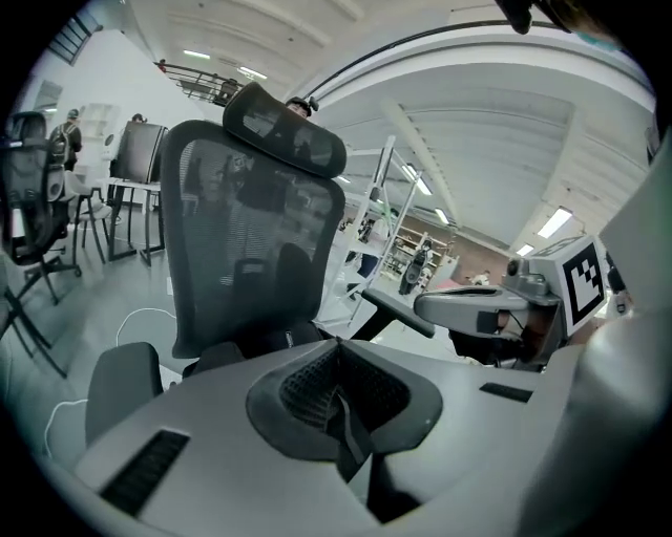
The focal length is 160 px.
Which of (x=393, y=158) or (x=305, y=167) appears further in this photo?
(x=393, y=158)

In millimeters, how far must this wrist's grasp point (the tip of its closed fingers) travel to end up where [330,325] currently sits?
1825

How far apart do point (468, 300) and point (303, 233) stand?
0.43m

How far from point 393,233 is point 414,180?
1.978ft

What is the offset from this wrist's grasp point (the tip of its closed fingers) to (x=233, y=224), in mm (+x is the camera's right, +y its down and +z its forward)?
(-237, -145, 199)

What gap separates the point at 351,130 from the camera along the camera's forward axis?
8.226 ft

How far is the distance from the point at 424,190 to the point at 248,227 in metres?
3.85

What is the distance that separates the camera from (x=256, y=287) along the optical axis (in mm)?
388

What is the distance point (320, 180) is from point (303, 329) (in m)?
0.45

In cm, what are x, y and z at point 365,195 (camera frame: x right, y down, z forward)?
(22.5, -55.6, 117.2)

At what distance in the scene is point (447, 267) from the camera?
481.5 cm

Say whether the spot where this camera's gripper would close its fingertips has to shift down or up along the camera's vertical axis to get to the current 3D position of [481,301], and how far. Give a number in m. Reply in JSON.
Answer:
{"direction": "up", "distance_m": 0.024}

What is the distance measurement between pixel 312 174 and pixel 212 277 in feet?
1.26

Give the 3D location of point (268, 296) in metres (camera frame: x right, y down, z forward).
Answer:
(-0.193, 0.084, 0.421)

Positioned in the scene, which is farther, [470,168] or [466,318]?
[470,168]

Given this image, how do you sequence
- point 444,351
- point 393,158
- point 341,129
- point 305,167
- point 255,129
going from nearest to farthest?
1. point 255,129
2. point 305,167
3. point 393,158
4. point 444,351
5. point 341,129

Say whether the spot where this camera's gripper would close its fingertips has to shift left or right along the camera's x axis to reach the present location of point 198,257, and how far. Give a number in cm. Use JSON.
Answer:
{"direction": "left", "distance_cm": 29.2}

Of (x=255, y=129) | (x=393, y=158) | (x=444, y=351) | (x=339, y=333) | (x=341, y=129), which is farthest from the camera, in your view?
(x=341, y=129)

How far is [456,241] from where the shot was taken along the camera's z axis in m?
4.81

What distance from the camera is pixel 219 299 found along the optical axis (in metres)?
0.32

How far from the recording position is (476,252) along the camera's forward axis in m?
4.36

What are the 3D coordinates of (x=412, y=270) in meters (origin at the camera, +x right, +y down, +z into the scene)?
(2.199, 0.108, 4.406)

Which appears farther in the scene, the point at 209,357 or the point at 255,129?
the point at 255,129

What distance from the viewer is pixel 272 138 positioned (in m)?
0.30

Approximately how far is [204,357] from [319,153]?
568 mm

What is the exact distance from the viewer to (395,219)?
1.58 meters

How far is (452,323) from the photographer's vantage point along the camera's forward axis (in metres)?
0.12
